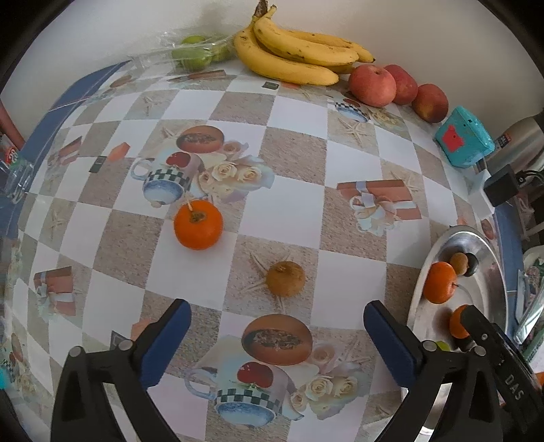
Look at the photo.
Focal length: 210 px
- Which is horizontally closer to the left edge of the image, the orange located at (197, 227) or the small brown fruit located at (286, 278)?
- the orange
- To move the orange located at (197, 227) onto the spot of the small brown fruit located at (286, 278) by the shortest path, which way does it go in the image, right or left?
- right
